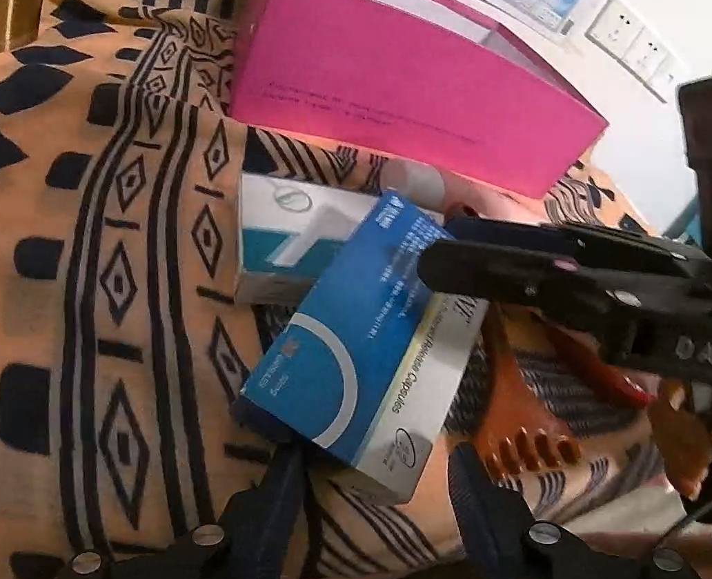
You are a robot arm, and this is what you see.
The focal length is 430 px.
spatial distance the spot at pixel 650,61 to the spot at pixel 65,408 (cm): 82.0
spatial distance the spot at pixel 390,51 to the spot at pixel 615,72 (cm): 53.5
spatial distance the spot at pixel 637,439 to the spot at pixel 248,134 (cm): 29.3
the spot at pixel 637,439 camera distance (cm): 20.5
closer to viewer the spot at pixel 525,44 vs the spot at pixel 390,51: spot at pixel 390,51
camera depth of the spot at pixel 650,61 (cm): 50.7
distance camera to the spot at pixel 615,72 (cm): 53.3
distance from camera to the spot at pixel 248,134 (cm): 22.6
